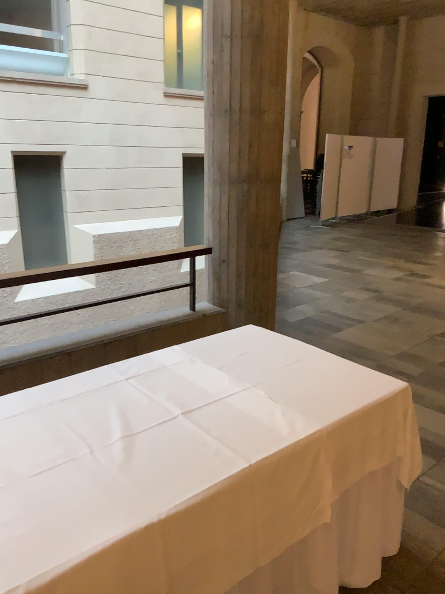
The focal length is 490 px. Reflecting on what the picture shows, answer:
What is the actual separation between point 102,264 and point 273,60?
1682 mm

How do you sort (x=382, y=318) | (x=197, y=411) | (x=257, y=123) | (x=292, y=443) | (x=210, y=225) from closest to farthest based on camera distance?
1. (x=292, y=443)
2. (x=197, y=411)
3. (x=257, y=123)
4. (x=210, y=225)
5. (x=382, y=318)

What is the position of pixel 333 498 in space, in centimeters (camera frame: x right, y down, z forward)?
(37, 70, 165)

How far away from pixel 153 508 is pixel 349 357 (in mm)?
2957

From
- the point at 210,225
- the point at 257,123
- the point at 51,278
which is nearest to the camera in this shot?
the point at 51,278

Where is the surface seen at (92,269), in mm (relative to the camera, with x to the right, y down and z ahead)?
(-725, -120, 2777)

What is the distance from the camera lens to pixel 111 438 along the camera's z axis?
4.77 ft

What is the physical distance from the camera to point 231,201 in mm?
3301

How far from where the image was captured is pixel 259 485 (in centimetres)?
137

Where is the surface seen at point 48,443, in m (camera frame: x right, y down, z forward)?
(-0.50, 0.44, 1.43)

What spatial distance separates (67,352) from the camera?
284 cm

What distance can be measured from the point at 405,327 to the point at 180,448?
11.7ft

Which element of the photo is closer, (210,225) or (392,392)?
(392,392)

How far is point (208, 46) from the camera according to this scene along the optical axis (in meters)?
3.03

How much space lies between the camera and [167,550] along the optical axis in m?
1.17

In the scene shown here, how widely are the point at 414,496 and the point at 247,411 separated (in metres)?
1.22

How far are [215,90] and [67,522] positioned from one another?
2.67 metres

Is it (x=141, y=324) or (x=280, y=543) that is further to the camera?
(x=141, y=324)

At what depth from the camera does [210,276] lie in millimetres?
3484

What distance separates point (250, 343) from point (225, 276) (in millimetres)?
1316

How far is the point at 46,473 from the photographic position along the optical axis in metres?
1.30

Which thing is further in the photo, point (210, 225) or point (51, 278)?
point (210, 225)

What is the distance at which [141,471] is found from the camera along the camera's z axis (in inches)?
51.5
